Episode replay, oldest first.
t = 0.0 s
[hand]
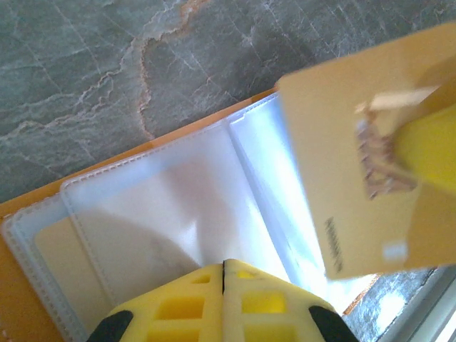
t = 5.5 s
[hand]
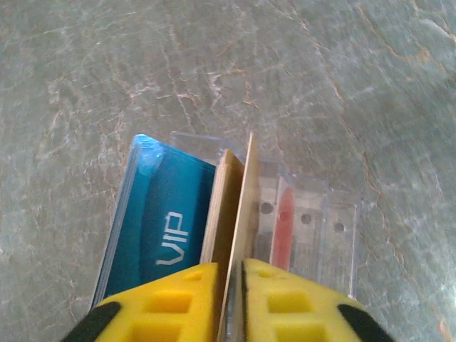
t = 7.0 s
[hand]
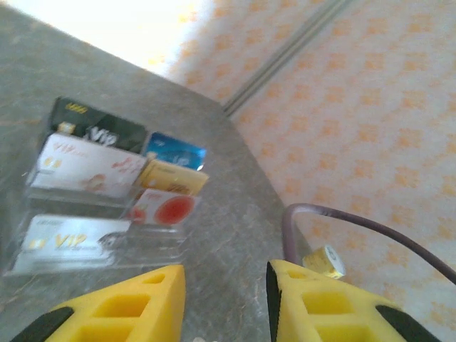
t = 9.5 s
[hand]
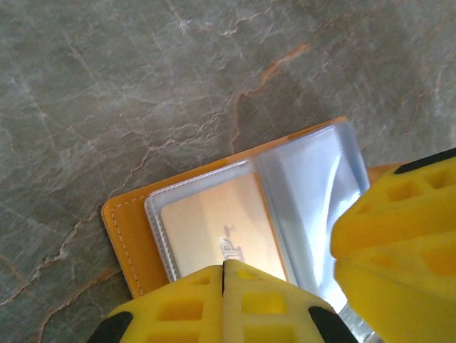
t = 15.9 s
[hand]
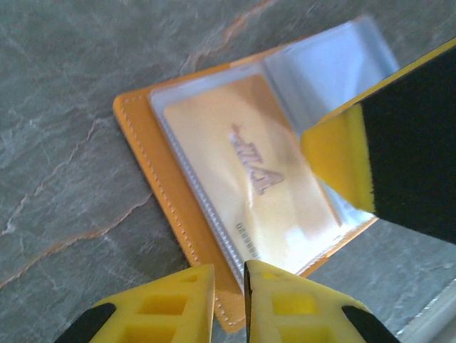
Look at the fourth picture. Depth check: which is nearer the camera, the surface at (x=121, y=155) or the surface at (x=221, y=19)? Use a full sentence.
The nearer to the camera, of the surface at (x=121, y=155) and the surface at (x=221, y=19), is the surface at (x=121, y=155).
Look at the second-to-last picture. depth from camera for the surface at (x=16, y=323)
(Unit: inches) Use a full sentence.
As far as I can tell, the surface at (x=16, y=323) is 3.4 inches from the camera.
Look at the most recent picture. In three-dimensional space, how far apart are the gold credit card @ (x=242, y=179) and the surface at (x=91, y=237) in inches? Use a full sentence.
As the crow flies, the gold credit card @ (x=242, y=179) to the surface at (x=91, y=237) is 2.5 inches.
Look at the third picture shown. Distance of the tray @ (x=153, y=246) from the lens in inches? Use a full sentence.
The camera sees the tray @ (x=153, y=246) at a depth of 14.2 inches.
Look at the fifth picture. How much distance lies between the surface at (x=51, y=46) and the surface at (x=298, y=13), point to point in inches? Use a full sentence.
Going straight from the surface at (x=51, y=46) to the surface at (x=298, y=13) covers 5.1 inches.
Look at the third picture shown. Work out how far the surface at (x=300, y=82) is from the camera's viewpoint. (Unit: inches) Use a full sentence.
From where the picture was taken, the surface at (x=300, y=82) is about 32.9 inches away.
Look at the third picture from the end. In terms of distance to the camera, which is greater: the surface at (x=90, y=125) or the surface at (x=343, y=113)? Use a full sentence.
Of the two, the surface at (x=90, y=125) and the surface at (x=343, y=113), the farther is the surface at (x=343, y=113).
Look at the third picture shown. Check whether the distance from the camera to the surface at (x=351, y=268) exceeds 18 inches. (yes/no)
Yes.
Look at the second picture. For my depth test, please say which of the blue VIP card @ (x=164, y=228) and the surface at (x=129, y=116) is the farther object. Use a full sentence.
Given the blue VIP card @ (x=164, y=228) and the surface at (x=129, y=116), the farther one from the lens is the surface at (x=129, y=116).
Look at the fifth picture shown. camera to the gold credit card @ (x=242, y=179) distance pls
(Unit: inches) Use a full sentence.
The estimated depth of the gold credit card @ (x=242, y=179) from the camera is 4.8 inches.
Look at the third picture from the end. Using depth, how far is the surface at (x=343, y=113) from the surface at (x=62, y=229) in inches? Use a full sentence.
A straight line from the surface at (x=343, y=113) to the surface at (x=62, y=229) would be 28.5 inches long.
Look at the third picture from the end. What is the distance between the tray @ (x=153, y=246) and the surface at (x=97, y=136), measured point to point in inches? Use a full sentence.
The Euclidean distance from the tray @ (x=153, y=246) to the surface at (x=97, y=136) measures 6.4 inches.
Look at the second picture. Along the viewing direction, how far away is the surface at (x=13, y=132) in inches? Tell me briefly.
The surface at (x=13, y=132) is at a depth of 10.2 inches.
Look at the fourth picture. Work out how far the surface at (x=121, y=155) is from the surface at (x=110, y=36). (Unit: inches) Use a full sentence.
The distance from the surface at (x=121, y=155) to the surface at (x=110, y=36) is 1.9 inches.
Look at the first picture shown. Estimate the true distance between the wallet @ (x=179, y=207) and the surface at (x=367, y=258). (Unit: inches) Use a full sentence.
Taking depth into account, the wallet @ (x=179, y=207) and the surface at (x=367, y=258) are 3.0 inches apart.
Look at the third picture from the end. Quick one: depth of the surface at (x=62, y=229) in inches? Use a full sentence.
Relative to the camera, the surface at (x=62, y=229) sits at a depth of 9.7 inches.
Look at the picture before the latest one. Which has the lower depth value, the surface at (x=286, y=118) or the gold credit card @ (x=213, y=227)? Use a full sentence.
The nearer to the camera, of the surface at (x=286, y=118) and the gold credit card @ (x=213, y=227), is the gold credit card @ (x=213, y=227).
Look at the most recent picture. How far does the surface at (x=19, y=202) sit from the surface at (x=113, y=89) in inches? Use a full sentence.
Going straight from the surface at (x=113, y=89) to the surface at (x=19, y=202) covers 2.2 inches.
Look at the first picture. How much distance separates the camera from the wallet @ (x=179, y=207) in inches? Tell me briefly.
The camera is separated from the wallet @ (x=179, y=207) by 3.7 inches.
